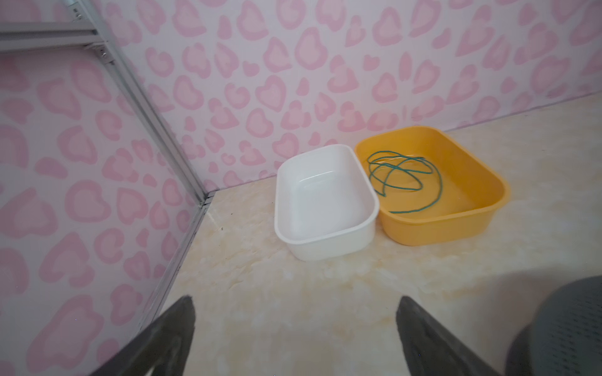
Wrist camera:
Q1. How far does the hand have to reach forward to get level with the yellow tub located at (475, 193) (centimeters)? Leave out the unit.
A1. 22.0

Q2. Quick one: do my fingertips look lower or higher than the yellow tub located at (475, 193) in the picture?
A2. lower

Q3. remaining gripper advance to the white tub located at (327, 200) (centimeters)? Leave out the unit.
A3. 31.8

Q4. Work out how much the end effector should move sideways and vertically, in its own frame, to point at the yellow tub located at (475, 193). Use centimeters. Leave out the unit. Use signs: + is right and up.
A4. 28.4, -6.4

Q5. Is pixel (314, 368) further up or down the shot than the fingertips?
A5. down

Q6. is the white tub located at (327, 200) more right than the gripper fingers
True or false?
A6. true

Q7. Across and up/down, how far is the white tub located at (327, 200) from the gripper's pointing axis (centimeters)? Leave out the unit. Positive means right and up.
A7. 7.5, -13.0

